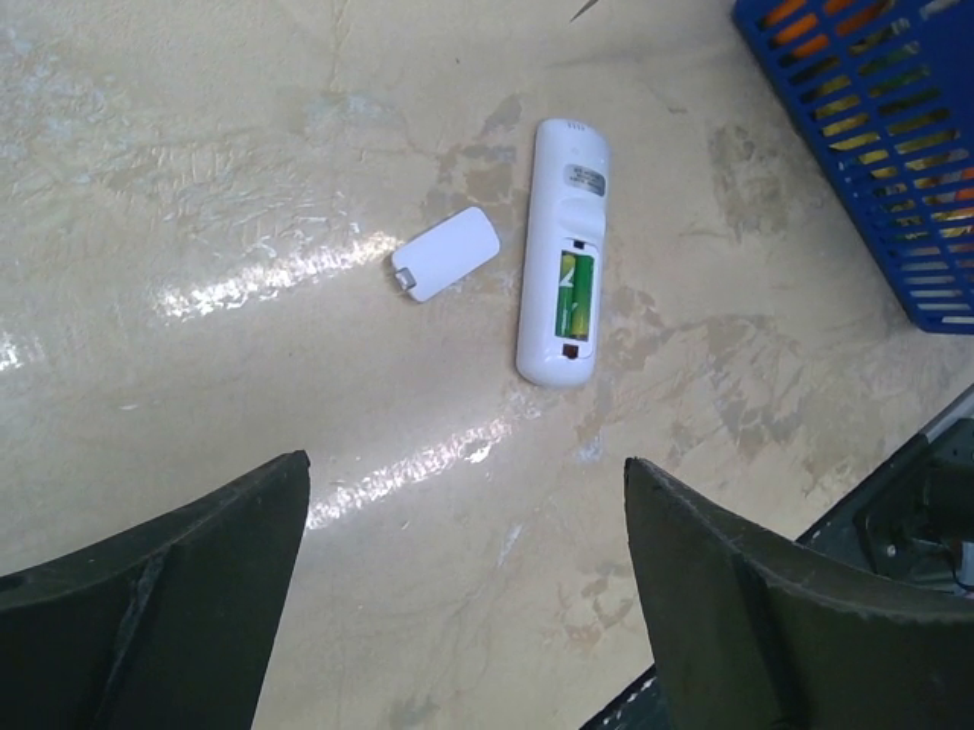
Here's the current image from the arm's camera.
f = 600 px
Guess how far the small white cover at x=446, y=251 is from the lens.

28.8 centimetres.

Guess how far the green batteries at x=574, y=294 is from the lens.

30.7 centimetres.

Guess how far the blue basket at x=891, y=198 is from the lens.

43.3 centimetres.

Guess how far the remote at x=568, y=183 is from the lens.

30.9 centimetres.

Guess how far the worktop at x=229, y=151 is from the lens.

24.6 centimetres.

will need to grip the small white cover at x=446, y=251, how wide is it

2.8 centimetres.

